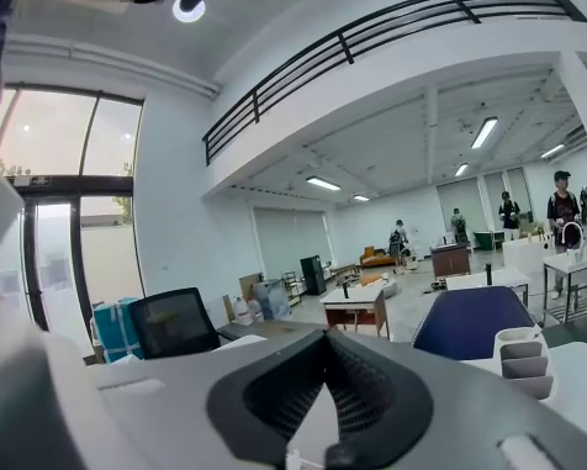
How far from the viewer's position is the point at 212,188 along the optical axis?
124.15 inches

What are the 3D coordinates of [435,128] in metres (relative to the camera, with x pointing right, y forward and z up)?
(2.000, 2.002, 1.588)

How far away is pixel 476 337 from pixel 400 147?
3.527 metres

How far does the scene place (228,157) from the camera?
9.100 feet

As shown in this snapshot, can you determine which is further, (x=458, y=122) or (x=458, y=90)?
(x=458, y=122)

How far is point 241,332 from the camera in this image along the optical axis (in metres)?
2.887

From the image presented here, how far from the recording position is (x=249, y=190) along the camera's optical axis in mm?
4365

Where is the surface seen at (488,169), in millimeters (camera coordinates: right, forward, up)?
(5848, 3635, 2107)

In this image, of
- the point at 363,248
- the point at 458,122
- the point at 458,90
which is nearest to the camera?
the point at 458,90

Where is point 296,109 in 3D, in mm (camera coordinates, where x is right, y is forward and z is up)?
(-6, 1915, 1438)

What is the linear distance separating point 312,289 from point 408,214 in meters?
3.943

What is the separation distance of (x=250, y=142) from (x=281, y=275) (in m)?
3.289

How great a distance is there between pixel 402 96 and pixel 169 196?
12.435 feet

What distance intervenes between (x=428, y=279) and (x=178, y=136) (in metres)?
6.134

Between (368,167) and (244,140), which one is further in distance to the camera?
(368,167)

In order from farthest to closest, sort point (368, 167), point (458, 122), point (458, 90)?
point (368, 167) → point (458, 122) → point (458, 90)

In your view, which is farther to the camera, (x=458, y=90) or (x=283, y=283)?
(x=283, y=283)

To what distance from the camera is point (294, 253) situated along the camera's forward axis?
523.4cm

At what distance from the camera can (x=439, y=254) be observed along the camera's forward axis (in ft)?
10.451

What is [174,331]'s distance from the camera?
41.47 inches

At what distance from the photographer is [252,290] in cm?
381.6

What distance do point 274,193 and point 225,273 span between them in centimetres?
241.0

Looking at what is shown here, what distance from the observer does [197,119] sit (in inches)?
138.94
